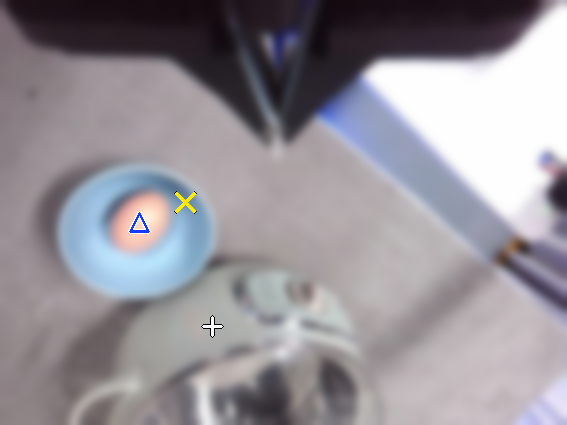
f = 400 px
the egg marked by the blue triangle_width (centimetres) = 5.7
